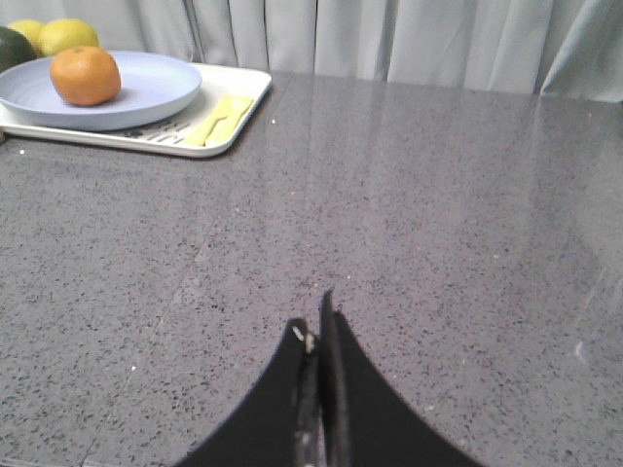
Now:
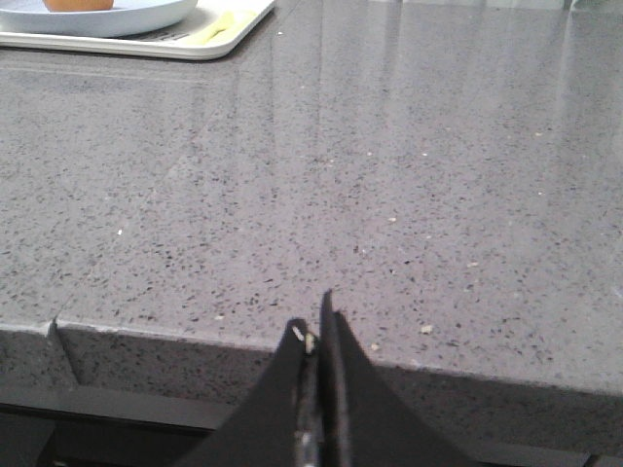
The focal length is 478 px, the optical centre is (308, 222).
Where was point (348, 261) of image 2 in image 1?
hidden
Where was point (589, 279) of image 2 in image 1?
[522, 425]
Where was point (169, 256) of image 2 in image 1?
[175, 396]
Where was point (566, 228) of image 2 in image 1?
[509, 367]
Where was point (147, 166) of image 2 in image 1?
[154, 290]
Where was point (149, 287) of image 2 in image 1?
[158, 431]
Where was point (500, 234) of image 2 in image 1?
[454, 374]
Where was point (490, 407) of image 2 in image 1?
out of view
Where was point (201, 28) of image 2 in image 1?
[202, 117]
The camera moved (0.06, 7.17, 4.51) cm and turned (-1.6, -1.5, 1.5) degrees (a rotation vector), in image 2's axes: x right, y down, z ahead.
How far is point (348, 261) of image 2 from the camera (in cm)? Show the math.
Same point in image 1: hidden, so can't triangulate
Depth ≈ 21.4 cm
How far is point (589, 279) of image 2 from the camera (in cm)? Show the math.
Same point in image 1: (522, 425)
Lens distortion: small
With the camera's turn undone = (522, 425) rotated by (1.6, 1.5, -1.5) degrees = (540, 406)
Parallax in y = 406 − 279 = 127 px
Pixels from centre = 406 − 222 = 184 px
Depth = (focal length × move down − pixels from centre × move ahead) / parallax = (478 × 7.17 − 184 × 4.51) / 127 = (3427.26 − 829.84) / 127 = 2597.42 / 127 = 20.5 cm
